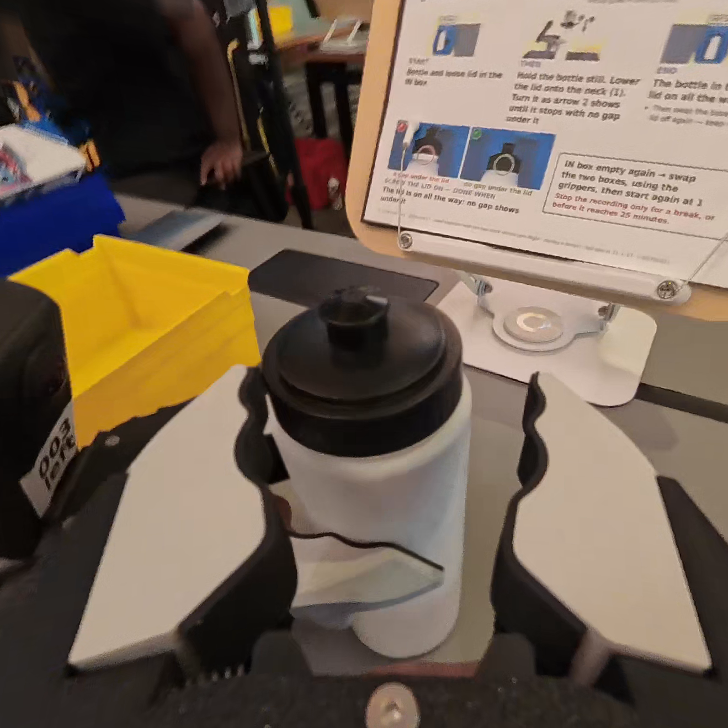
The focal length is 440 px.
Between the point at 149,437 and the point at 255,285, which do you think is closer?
the point at 149,437

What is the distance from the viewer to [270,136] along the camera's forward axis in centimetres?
159.8

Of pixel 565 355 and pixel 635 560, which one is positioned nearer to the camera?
pixel 635 560

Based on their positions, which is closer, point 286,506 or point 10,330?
point 10,330

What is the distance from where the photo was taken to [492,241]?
1.125ft

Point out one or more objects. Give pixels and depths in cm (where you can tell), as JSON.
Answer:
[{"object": "yellow bin", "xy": [143, 312], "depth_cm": 54.0}, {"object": "dark mat", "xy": [338, 277]}, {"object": "instruction sheet", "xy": [614, 105], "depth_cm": 30.0}]

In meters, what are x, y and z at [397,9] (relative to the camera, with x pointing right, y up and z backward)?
(0.029, 0.269, -0.370)

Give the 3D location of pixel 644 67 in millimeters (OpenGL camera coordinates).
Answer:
(181, 187, -290)

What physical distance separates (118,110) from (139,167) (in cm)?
11.7

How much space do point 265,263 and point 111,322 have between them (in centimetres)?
21.7

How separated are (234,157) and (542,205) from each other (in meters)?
1.092

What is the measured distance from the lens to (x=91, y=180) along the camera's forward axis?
2.411 ft

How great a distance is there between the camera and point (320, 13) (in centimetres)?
254.9

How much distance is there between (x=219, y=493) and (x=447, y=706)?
5.3 cm

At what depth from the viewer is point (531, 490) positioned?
8.1cm

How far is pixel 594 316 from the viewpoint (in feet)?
1.544

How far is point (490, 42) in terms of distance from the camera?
336 mm

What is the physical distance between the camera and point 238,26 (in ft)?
4.030
